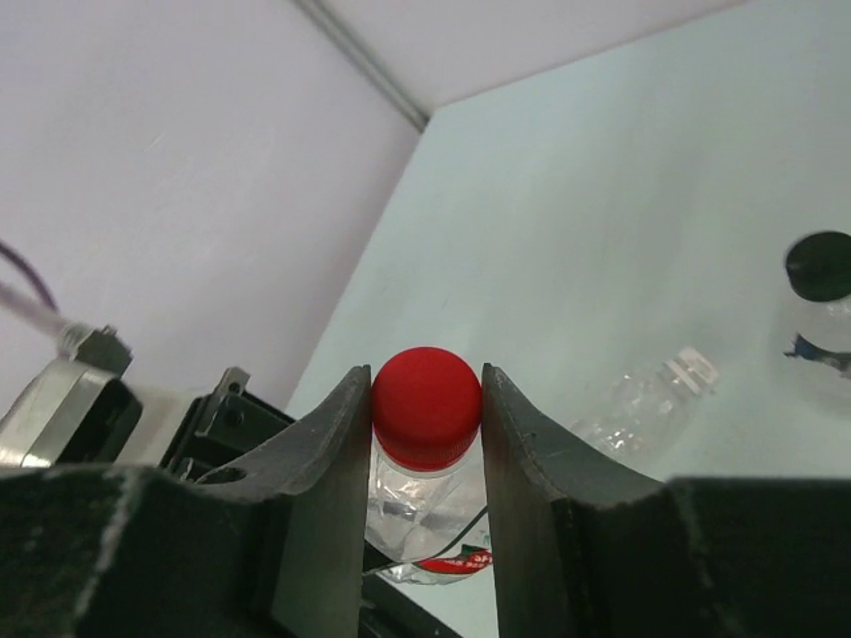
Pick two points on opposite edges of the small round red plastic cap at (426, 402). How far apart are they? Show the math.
True size ~ 3.3 cm
Opposite edges: (426, 347), (426, 471)
Size in pixels = 471 - 347 = 124 px
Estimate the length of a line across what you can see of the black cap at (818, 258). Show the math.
True size ~ 3.2 cm
Opposite edges: (818, 233), (818, 302)
Size in pixels = 302 - 233 = 69 px
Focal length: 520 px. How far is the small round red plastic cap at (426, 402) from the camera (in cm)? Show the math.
Distance = focal length * true size / size in pixels = 520 * 3.3 / 124 = 13.8 cm
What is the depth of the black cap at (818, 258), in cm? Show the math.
Distance = focal length * true size / size in pixels = 520 * 3.2 / 69 = 24.1 cm
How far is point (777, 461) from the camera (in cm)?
34.3
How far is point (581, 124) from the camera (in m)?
0.648
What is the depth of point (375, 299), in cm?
77.5
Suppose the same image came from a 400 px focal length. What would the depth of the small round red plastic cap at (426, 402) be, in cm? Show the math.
Distance = focal length * true size / size in pixels = 400 * 3.3 / 124 = 10.6 cm
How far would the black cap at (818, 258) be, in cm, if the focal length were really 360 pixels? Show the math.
Distance = focal length * true size / size in pixels = 360 * 3.2 / 69 = 16.7 cm
